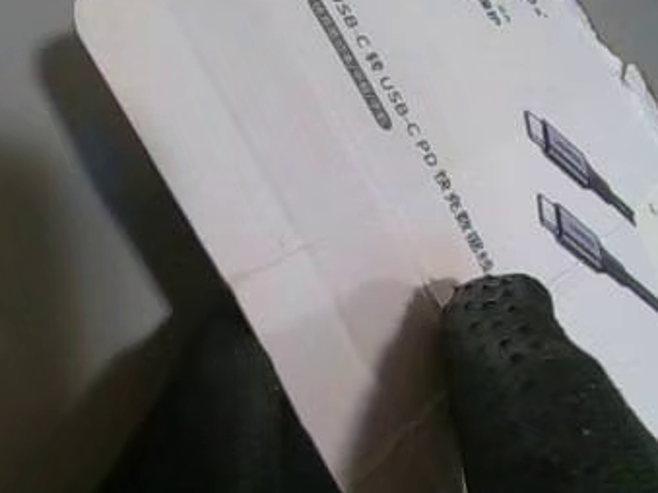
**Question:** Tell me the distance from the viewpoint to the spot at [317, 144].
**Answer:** Roughly 10.6 cm

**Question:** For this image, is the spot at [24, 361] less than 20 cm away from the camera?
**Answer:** Yep

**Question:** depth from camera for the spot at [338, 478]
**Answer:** Roughly 8.4 cm

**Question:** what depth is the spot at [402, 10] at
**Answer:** Roughly 13.6 cm

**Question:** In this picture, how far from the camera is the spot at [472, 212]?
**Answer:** Roughly 12.4 cm

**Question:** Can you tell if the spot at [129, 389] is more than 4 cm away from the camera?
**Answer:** Yep

